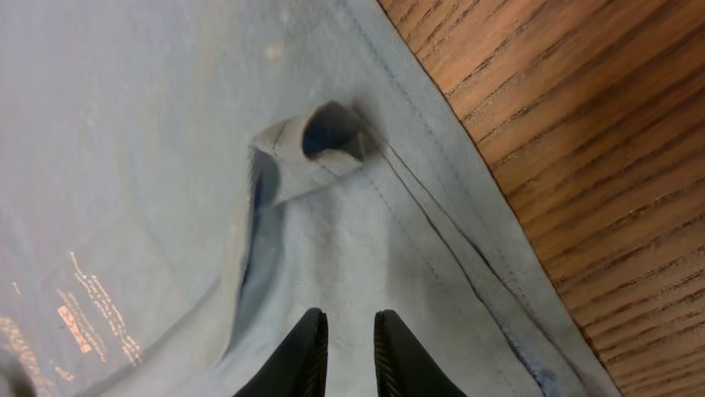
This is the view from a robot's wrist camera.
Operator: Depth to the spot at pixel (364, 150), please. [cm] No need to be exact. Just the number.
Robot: 13
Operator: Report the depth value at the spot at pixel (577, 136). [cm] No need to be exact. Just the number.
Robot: 10
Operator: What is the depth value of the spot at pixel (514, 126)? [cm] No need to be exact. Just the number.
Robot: 10
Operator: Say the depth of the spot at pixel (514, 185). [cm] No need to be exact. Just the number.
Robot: 11
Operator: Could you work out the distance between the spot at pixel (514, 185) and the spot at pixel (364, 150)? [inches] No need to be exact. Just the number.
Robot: 2
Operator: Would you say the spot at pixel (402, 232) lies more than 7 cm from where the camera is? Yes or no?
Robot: yes
